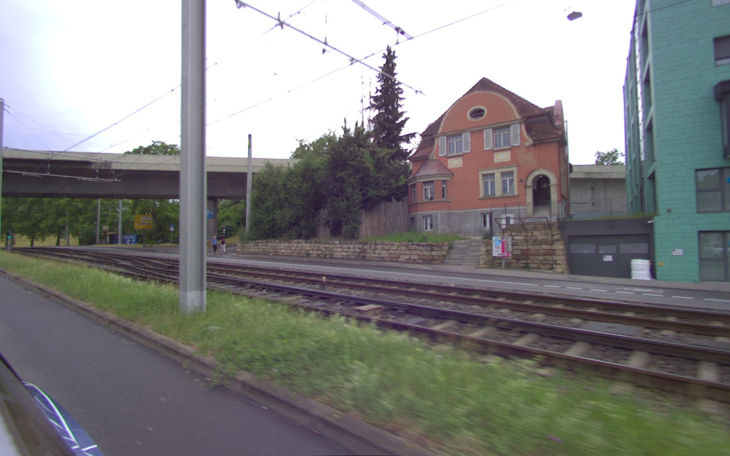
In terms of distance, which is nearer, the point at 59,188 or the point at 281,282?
the point at 281,282

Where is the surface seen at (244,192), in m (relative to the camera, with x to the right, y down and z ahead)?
(-14.49, -4.26, 47.85)

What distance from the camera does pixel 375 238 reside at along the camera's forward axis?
84.2ft

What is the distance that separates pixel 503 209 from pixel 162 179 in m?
38.7

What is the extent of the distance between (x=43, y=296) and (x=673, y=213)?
25.1 metres

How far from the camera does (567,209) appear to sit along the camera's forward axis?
21.7m

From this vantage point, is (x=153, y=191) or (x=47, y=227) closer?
(x=153, y=191)

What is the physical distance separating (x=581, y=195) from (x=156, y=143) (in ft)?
214

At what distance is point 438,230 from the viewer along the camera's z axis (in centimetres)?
2863

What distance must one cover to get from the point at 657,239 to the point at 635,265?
1.59 m

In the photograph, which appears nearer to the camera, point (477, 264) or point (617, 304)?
point (617, 304)

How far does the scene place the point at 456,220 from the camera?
28678 mm

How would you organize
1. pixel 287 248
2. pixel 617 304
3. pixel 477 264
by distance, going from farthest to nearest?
pixel 287 248 → pixel 477 264 → pixel 617 304

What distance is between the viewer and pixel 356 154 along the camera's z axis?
2750 cm

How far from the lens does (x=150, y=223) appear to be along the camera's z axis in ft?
178

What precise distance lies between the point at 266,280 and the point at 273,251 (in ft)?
68.3

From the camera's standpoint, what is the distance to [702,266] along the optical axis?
18.0 meters

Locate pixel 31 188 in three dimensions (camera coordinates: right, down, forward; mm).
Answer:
(-36879, -4155, 42678)

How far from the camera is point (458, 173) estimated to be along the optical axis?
94.3 ft

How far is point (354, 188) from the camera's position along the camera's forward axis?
1107 inches

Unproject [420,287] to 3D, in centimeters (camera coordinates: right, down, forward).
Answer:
(179, 173, 1106)

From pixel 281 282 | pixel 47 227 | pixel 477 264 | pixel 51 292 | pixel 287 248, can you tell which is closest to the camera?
pixel 51 292

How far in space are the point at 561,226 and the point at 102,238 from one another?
78.5 metres
